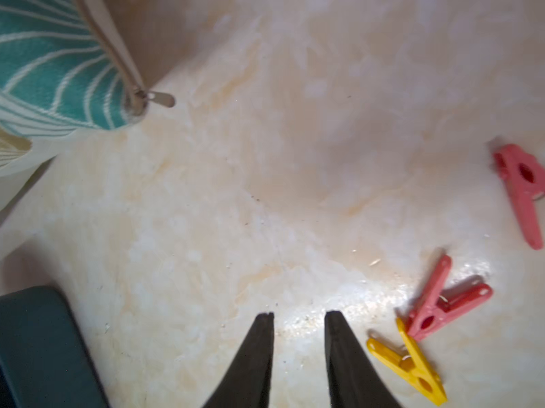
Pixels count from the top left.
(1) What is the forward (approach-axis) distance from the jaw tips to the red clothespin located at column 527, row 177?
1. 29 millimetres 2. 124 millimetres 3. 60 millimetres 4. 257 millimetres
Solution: 3
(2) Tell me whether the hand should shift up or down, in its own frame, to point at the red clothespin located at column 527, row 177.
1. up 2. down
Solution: 1
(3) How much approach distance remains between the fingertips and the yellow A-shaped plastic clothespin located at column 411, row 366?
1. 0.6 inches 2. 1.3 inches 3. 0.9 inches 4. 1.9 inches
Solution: 2
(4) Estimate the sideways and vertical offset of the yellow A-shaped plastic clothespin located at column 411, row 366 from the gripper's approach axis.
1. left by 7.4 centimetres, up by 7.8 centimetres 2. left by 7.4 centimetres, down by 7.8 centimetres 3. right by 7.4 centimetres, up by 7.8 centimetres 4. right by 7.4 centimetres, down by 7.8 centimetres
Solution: 4
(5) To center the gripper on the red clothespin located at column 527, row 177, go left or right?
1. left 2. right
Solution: 2
